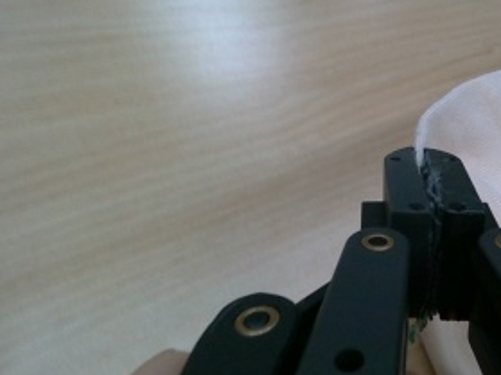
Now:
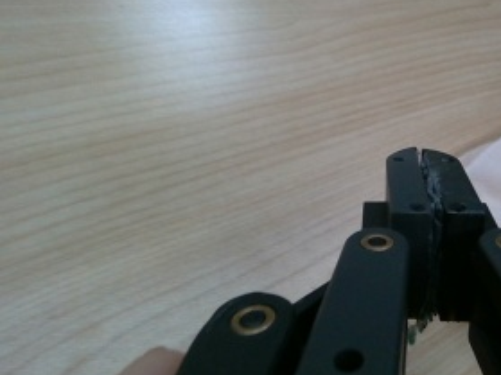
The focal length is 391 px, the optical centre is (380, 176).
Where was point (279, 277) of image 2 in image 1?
out of view
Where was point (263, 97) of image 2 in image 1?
[245, 189]
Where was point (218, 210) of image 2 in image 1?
[191, 323]
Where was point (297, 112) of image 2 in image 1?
[279, 202]
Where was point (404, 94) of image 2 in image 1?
hidden
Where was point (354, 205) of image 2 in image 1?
hidden
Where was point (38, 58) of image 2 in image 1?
[34, 169]
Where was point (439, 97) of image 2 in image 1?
hidden
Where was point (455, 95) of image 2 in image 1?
hidden
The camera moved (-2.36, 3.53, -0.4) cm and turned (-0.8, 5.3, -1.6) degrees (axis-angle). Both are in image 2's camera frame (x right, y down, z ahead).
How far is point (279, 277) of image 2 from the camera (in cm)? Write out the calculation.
Match in image 1: out of view, so can't triangulate
Depth by eye ≈ 12.5 cm
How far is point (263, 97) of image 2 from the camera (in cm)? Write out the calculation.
Match in image 1: (245, 189)
Lens distortion: small
Without the rotation = (245, 189) rotated by (0.8, -5.3, 1.6) degrees = (203, 179)
Disparity in y = 179 − 97 = 82 px
Pixels from centre = 179 − 176 = 3 px
Depth = (focal length × move down − pixels from centre × move ahead) ÷ disparity = (391 × 3.53 − 3 × (-0.4)) ÷ 82 = (1380.23 − (-1.2)) ÷ 82 = 1381.43 ÷ 82 = 16.8 cm
